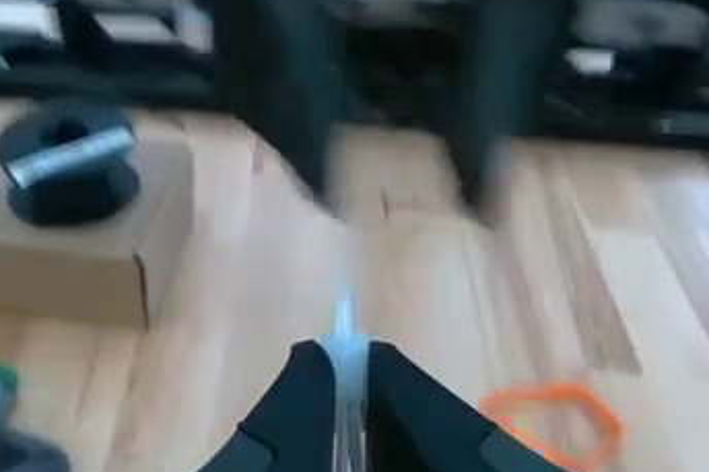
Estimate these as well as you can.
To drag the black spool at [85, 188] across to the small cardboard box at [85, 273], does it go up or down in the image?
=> Down.
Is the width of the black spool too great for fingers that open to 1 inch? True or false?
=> True.
